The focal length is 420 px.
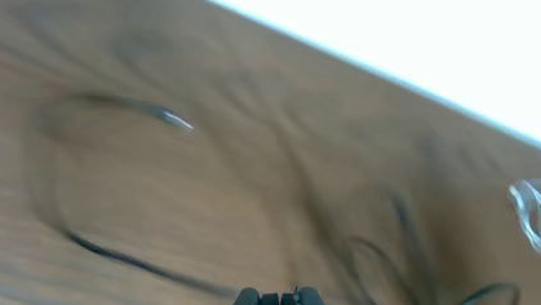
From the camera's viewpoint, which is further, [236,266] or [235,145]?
[235,145]

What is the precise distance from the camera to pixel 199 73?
1.525ft

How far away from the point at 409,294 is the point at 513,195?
0.322 meters

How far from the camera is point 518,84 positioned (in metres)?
0.620

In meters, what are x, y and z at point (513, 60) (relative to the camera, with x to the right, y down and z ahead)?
(0.329, -0.125, 0.561)

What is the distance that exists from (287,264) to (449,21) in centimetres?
34.3

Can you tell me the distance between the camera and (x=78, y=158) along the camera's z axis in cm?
38.2

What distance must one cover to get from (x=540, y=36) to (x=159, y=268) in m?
0.517

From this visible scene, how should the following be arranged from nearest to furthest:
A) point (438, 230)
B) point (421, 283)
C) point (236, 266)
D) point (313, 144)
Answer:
point (236, 266), point (313, 144), point (421, 283), point (438, 230)

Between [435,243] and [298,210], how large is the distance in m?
0.239

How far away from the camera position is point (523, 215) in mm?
727

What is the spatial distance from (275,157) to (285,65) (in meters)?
0.122

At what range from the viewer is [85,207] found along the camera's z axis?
1.229 feet

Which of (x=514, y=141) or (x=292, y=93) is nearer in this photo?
(x=292, y=93)

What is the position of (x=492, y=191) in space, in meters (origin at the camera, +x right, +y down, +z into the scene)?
(0.373, 0.066, 0.693)

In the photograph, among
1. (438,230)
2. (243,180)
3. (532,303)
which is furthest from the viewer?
(532,303)

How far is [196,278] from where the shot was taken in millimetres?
409

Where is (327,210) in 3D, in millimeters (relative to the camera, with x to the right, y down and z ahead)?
(69, 70, 509)

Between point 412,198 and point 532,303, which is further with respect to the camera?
point 532,303

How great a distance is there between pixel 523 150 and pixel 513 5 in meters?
0.409

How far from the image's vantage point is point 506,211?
70.2 cm

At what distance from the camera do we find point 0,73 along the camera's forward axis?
0.367 m

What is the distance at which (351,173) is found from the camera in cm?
54.4
